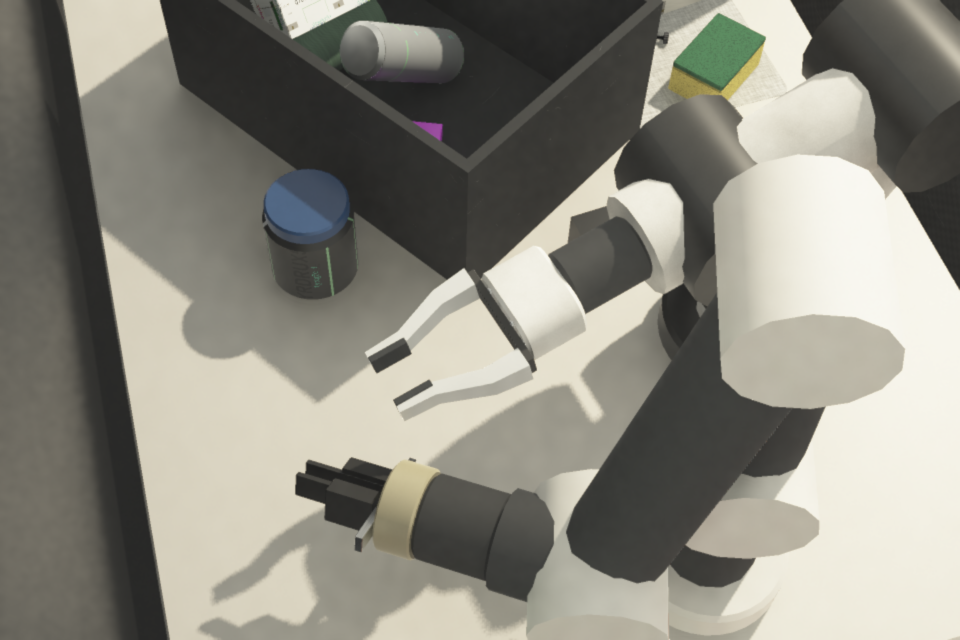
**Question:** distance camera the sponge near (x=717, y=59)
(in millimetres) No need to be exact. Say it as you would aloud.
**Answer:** one thousand three hundred three millimetres

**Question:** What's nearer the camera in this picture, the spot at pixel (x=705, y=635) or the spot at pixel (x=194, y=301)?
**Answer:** the spot at pixel (x=705, y=635)

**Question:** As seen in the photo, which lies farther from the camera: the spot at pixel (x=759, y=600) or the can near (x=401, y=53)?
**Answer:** the can near (x=401, y=53)

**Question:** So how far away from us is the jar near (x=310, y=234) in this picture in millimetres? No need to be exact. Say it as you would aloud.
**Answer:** one thousand one hundred six millimetres

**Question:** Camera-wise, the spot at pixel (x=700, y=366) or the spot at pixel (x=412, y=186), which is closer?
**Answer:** the spot at pixel (x=700, y=366)

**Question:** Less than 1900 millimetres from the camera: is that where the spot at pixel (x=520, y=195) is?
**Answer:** yes

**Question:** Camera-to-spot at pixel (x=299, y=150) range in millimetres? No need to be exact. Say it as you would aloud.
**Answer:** one thousand two hundred thirty-five millimetres

